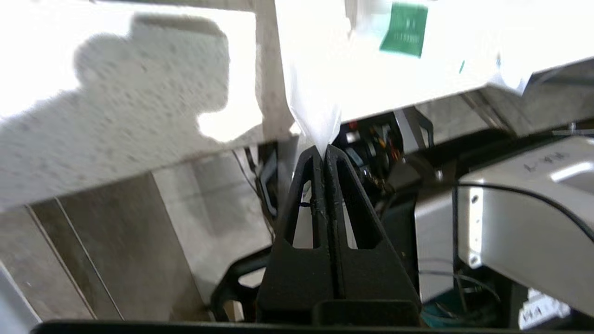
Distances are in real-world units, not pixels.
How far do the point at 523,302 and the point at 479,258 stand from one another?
8.1 centimetres

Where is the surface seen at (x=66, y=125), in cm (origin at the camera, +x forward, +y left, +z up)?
(15.5, 12.0, 2.3)

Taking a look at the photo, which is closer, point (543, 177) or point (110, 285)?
point (543, 177)

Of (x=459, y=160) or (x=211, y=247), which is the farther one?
(x=211, y=247)

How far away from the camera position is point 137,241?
729 mm

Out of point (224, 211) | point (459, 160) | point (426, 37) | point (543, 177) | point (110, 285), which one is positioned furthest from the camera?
point (224, 211)

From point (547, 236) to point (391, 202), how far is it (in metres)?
0.156

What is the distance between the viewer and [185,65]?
16.2cm

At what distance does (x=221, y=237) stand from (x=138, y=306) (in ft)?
1.747

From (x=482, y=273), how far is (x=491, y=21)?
0.333 meters

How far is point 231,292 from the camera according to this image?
301 millimetres

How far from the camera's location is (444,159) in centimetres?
40.6

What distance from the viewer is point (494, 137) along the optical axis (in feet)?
1.410

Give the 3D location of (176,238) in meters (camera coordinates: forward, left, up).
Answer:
(1.102, 0.441, -0.254)

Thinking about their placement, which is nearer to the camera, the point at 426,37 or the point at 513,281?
the point at 426,37

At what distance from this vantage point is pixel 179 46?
15.8 cm

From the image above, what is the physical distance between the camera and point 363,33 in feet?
0.597

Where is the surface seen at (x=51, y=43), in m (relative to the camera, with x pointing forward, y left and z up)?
(0.143, 0.117, 0.060)

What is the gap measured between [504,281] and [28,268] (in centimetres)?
63.9

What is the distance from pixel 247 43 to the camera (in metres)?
0.167

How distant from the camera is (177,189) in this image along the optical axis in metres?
1.056

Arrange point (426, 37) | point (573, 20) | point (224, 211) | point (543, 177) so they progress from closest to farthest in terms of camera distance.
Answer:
point (426, 37) → point (573, 20) → point (543, 177) → point (224, 211)

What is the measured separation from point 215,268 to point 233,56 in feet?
3.816
